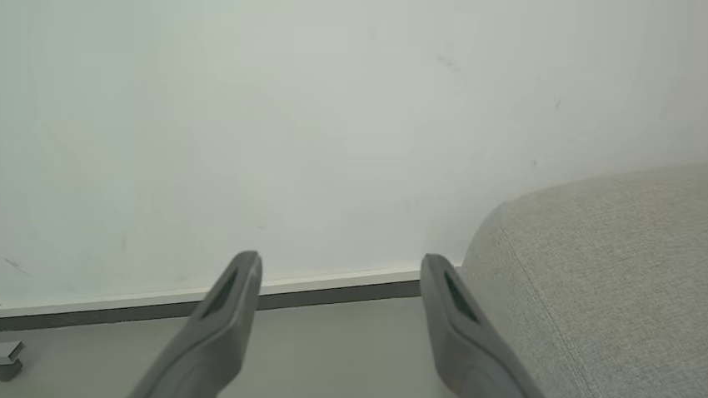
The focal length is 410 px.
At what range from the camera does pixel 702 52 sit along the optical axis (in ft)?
1.956

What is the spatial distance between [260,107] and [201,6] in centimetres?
15.9

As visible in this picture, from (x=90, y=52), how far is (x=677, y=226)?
2.508ft

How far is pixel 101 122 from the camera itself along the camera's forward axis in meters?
0.671

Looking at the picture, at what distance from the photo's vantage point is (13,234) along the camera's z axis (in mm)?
777

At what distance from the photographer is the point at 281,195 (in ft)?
2.375

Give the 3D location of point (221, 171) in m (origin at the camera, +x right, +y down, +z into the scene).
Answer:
(-0.230, -0.048, 0.705)

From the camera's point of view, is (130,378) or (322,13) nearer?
(322,13)

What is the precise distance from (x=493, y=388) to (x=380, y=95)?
23.83 inches

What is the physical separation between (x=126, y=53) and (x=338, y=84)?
32.3 cm

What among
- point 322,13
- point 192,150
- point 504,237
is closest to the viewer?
point 504,237

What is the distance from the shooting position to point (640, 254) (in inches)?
12.09

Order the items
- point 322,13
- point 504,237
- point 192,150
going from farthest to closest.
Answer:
point 192,150
point 322,13
point 504,237

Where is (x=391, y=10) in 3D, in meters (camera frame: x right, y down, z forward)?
(0.049, -0.261, 0.588)

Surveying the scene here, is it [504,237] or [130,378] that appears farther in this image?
[130,378]

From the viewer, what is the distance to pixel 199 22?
0.600 meters

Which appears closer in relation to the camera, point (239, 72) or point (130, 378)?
point (239, 72)

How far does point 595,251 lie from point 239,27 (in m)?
0.538

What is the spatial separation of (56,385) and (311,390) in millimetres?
515

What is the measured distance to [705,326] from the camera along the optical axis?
0.240 m

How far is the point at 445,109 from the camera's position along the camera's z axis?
25.57 inches

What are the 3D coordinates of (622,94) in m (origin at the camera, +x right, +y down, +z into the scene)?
(0.405, -0.158, 0.629)

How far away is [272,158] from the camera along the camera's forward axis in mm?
693
